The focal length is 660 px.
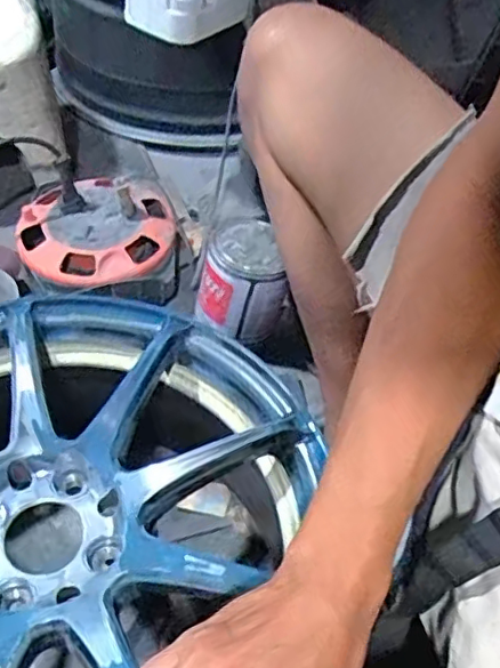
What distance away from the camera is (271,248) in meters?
0.77

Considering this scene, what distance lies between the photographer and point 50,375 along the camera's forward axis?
60.0 centimetres

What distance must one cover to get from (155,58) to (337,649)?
0.92m

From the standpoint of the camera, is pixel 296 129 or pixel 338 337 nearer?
pixel 296 129

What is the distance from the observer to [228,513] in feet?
2.23

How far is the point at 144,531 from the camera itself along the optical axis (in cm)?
45.9

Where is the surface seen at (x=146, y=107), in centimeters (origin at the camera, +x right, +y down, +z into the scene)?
(-16.5, -35.3, 105.1)

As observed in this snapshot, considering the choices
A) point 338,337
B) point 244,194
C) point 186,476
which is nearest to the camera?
point 186,476

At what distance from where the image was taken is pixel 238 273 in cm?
75.7

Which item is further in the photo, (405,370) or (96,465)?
(96,465)

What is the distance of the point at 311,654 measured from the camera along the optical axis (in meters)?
0.33

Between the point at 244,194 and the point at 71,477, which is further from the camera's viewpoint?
the point at 244,194

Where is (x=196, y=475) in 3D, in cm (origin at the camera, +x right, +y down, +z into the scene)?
(-4.0, 10.6, 48.6)

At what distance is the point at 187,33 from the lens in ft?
2.32

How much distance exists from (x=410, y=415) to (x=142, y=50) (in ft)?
2.80

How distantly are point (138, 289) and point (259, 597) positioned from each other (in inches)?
20.07

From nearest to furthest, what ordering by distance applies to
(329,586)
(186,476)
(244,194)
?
(329,586), (186,476), (244,194)

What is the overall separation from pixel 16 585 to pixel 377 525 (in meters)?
0.27

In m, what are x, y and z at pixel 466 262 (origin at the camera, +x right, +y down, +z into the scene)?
(0.111, -0.036, 0.360)

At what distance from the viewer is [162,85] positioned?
1.04 m

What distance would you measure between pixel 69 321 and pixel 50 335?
21 mm

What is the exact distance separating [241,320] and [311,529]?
1.446 feet

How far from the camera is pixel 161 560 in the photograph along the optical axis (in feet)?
1.44
